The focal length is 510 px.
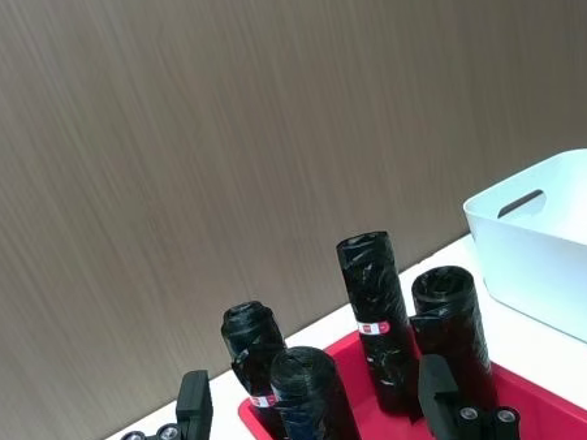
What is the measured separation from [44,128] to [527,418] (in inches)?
18.23

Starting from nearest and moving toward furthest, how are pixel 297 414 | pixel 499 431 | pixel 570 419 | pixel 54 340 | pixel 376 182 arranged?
pixel 499 431, pixel 297 414, pixel 570 419, pixel 54 340, pixel 376 182

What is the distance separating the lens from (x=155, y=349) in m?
0.555

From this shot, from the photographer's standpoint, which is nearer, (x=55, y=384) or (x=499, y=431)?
(x=499, y=431)

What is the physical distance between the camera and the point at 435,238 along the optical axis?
28.08 inches

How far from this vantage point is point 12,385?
49.2 centimetres

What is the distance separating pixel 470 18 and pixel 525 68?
12.5 centimetres

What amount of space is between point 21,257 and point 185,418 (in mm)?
382

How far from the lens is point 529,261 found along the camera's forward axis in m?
0.491

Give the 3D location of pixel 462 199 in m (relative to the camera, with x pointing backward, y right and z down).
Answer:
(-0.720, 0.238, -0.029)

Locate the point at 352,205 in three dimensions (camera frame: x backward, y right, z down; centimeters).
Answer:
(-63.9, 7.3, -1.9)

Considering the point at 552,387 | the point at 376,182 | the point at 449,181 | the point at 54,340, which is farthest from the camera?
the point at 449,181

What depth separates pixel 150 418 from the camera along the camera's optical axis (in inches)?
22.07

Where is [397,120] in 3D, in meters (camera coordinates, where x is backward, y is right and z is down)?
(-0.642, 0.131, -0.125)

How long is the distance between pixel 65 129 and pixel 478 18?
0.524 meters

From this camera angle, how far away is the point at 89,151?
0.486 metres

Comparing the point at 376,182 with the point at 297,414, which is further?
the point at 376,182

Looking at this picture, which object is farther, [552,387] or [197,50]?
[197,50]

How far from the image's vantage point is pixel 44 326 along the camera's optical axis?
0.496 meters

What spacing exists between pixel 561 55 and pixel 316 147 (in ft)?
1.392

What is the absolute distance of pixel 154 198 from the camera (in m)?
0.524

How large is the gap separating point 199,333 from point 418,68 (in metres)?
0.417

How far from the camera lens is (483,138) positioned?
28.07 inches
